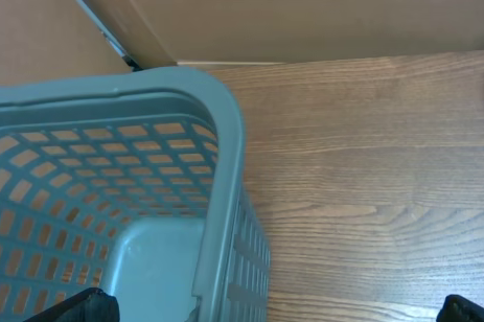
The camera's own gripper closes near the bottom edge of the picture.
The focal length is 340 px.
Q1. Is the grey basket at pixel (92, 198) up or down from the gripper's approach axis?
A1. down

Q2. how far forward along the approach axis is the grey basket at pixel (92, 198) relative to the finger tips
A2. approx. 11.8 in

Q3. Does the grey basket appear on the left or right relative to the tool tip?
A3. left

